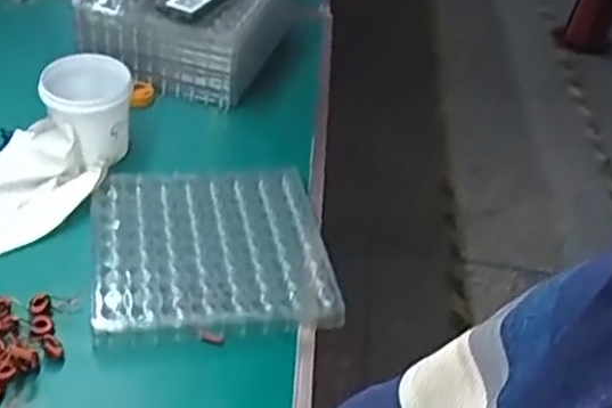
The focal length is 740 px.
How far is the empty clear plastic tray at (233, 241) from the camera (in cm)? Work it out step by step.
Opposite edges: (93, 252), (325, 247)
True size ≈ 29.7 cm
Apparent size = √((325 − 93)² + (252 − 247)²) = 232 px
Distance = focal length × true size / apparent size = 740 × 29.7 / 232 = 94.7 cm
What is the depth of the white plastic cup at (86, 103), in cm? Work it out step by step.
Opposite edges: (88, 52), (88, 165)
True size ≈ 15.9 cm
Apparent size = 165 − 52 = 113 px
Distance = focal length × true size / apparent size = 740 × 15.9 / 113 = 104.1 cm
